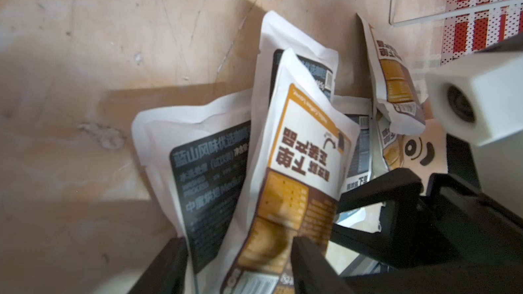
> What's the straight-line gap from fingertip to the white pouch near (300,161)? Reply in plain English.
Distance from the claw tips to the white pouch near (300,161) is estimated at 4.6 cm.
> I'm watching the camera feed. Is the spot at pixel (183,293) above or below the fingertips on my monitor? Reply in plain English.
The spot at pixel (183,293) appears below the fingertips in the 2D image.
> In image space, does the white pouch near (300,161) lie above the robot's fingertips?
Yes.
